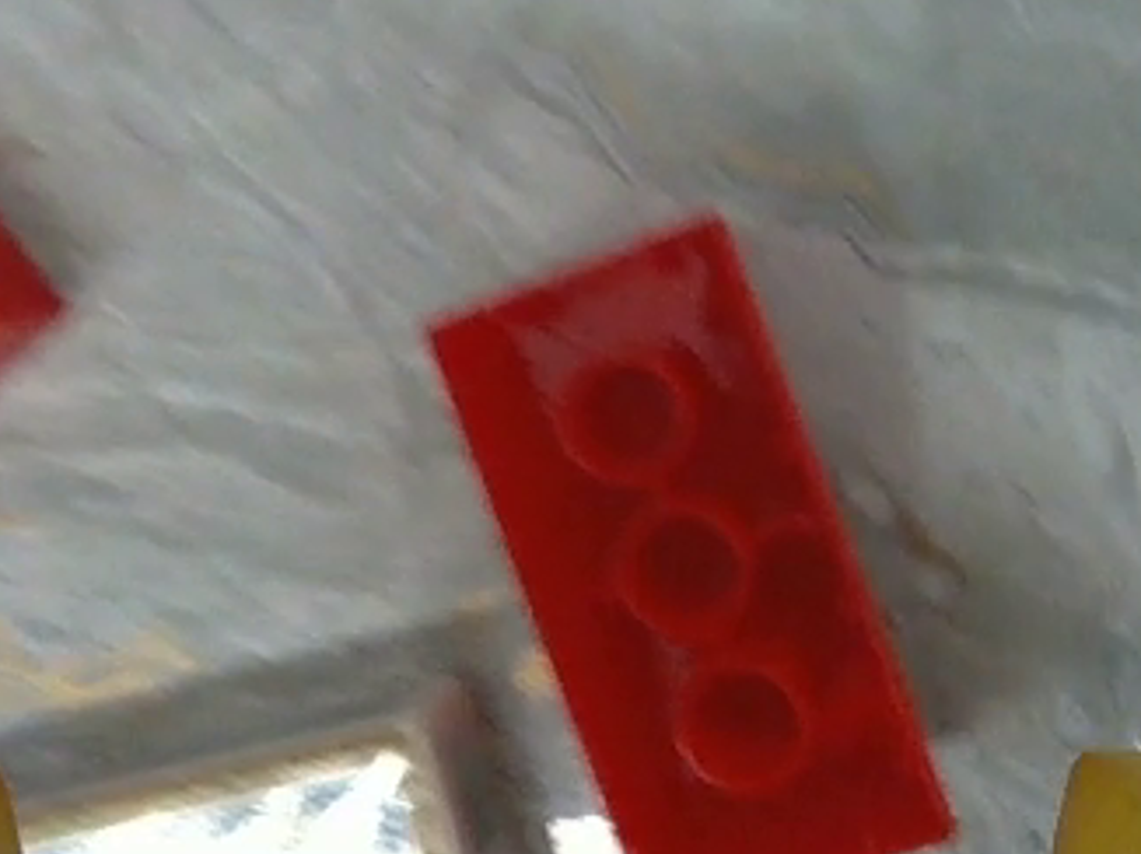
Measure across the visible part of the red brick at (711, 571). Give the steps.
True span ≈ 3.2 cm
Opposite edges: (539, 637), (843, 522)
Apparent span = √((843 − 539)² + (637 − 522)²) = 325 px
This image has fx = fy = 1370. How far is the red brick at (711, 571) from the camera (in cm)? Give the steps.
Distance = focal length × true span / apparent span = 1370 × 3.2 / 325 = 13.5 cm
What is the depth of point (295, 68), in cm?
16.2
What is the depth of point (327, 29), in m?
0.16
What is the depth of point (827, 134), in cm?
15.0
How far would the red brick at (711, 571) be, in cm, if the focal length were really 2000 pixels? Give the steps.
Distance = focal length × true span / apparent span = 2000 × 3.2 / 325 = 19.7 cm
